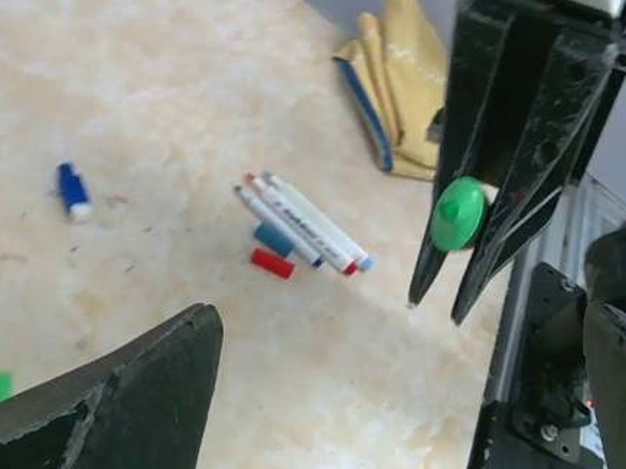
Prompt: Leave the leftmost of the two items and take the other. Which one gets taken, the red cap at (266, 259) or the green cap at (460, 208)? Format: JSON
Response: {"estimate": "the green cap"}

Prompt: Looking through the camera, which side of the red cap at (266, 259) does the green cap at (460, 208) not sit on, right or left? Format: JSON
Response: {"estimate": "left"}

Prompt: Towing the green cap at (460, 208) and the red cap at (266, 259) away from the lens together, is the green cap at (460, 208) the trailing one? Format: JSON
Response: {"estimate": "yes"}

